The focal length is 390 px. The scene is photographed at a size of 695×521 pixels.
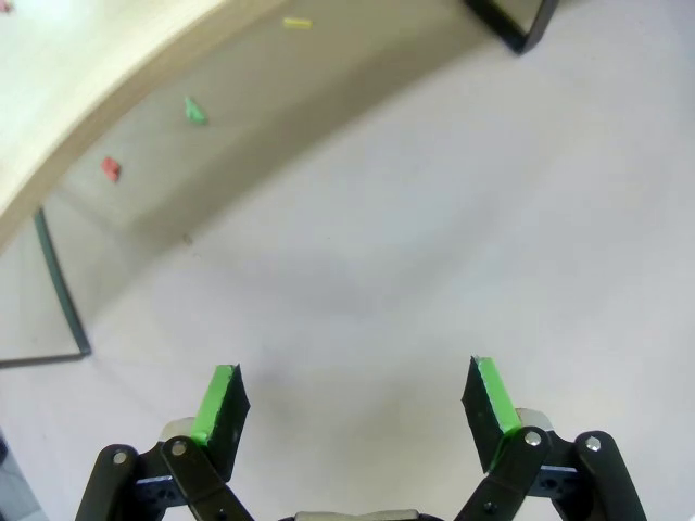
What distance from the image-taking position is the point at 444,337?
0.776 feet

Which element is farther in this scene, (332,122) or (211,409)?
(332,122)

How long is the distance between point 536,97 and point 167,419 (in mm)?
354

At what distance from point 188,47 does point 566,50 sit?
0.905ft

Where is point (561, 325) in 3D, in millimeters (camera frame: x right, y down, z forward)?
(139, 38, 227)

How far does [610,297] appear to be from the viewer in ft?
0.73

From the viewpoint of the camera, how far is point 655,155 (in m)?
0.23

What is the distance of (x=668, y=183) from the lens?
0.22 meters

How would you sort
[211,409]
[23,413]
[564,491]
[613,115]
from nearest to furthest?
[564,491] → [211,409] → [613,115] → [23,413]

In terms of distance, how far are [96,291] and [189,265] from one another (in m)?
0.09

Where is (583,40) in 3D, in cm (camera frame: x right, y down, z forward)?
(18.9, -18.1, 23.8)

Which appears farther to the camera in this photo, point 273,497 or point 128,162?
point 128,162

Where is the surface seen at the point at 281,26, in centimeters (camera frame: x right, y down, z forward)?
(-5.2, -18.9, 26.8)

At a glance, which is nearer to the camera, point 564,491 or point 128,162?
point 564,491

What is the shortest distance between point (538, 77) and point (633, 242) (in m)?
0.14

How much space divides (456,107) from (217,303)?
209mm

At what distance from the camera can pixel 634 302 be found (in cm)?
22.1

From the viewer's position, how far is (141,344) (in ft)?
0.86

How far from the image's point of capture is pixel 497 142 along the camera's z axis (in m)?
0.24

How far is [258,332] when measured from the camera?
0.25 metres

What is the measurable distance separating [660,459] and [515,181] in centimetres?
24.5

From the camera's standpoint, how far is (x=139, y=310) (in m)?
0.26

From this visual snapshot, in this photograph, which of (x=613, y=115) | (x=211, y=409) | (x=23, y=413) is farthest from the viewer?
(x=23, y=413)
